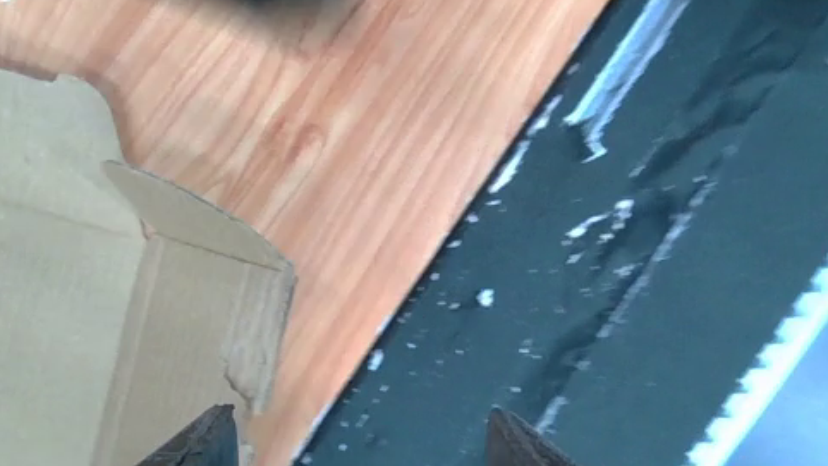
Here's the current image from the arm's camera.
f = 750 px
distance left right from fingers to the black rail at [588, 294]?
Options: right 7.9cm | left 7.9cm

right 7.9cm

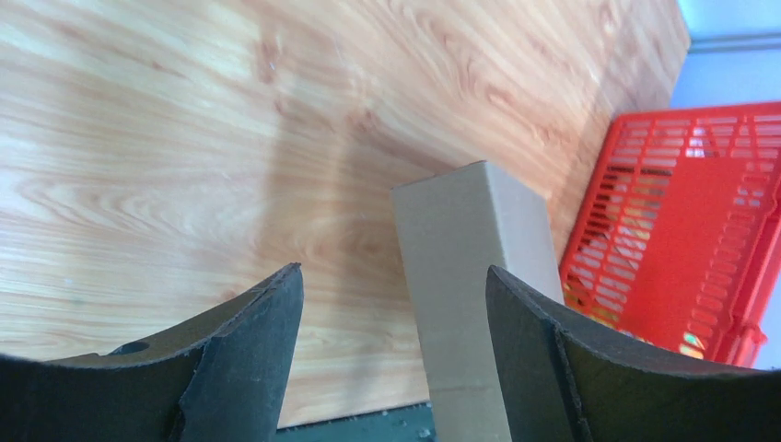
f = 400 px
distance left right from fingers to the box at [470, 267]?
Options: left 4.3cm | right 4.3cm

right 4.3cm

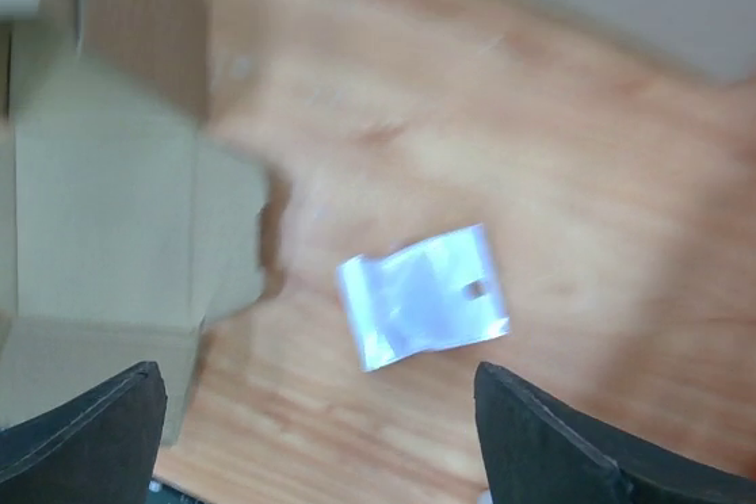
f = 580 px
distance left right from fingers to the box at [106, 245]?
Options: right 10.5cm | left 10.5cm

left 10.5cm

